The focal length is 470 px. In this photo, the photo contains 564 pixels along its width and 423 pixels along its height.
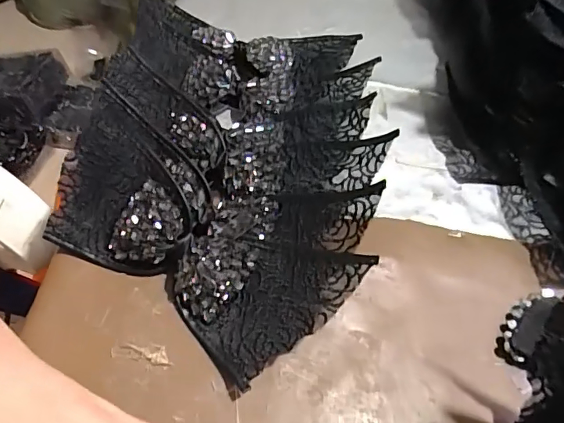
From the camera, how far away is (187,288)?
281mm

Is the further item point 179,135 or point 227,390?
point 179,135

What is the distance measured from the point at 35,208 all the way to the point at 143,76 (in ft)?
0.467

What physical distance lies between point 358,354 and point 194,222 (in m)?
0.131

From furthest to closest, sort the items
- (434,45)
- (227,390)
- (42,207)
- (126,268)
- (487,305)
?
(434,45) → (42,207) → (487,305) → (126,268) → (227,390)

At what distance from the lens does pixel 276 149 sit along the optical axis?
336 mm

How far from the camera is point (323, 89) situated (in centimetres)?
39.1

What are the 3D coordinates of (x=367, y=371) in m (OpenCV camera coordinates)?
(0.050, 0.094, 0.280)

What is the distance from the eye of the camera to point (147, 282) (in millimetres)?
290

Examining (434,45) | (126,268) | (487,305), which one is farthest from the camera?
(434,45)

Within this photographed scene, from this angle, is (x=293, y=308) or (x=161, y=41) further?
(x=161, y=41)

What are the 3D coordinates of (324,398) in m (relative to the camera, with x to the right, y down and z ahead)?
(0.023, 0.106, 0.267)

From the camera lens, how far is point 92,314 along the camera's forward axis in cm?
27.0

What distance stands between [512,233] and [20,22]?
1680 millimetres

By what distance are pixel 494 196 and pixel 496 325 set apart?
11.1 cm

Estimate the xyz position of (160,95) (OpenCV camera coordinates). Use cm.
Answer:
(-9.2, -8.7, 34.1)

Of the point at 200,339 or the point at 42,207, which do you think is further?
the point at 42,207

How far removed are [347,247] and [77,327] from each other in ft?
0.556

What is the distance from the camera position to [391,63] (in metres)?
0.453

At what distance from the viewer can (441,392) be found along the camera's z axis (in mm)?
287

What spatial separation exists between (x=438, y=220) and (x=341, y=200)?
9.5cm

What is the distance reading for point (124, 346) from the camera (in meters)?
0.264

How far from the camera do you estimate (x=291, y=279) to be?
0.952 feet
